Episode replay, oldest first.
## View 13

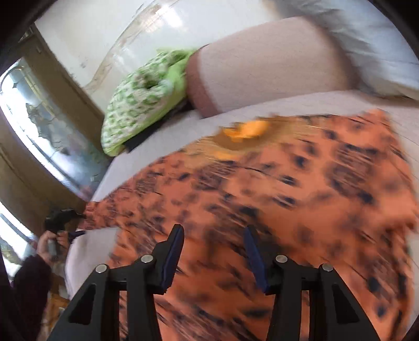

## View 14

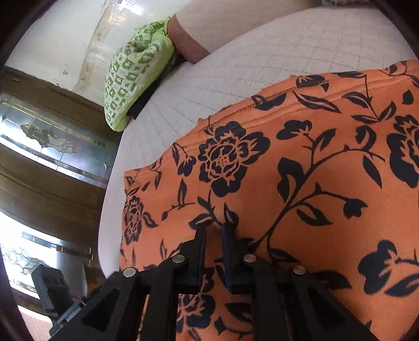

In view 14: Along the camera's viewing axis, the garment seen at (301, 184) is 9cm out.
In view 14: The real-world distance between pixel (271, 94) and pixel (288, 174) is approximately 8cm.
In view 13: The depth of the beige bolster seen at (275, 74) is 30cm.
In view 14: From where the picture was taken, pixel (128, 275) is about 6cm away.
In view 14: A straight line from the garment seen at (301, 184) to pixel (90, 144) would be 123cm long.
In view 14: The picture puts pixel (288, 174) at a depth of 10cm.
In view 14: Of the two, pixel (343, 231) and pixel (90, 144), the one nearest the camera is pixel (343, 231).
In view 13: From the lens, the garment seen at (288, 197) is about 17cm away.
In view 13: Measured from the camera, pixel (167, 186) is 31cm away.
